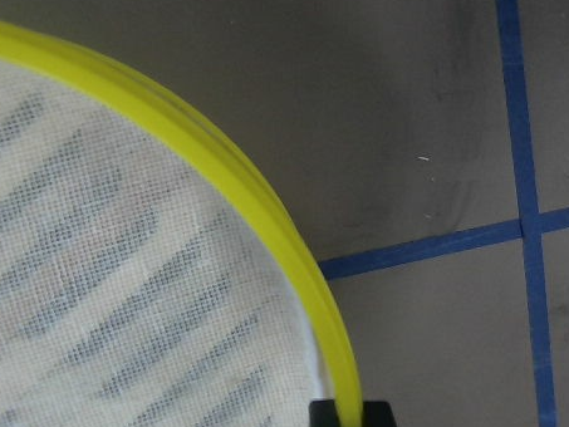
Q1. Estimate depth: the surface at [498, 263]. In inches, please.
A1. I'd estimate 10.8in.

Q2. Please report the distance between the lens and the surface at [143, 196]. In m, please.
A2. That's 0.164m.

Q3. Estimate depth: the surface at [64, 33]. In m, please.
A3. Maybe 0.237m.

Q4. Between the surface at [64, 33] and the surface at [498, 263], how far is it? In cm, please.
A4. My estimate is 21.7cm.

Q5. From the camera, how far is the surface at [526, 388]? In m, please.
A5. 0.289m from the camera.

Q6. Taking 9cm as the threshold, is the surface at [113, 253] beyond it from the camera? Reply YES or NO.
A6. YES

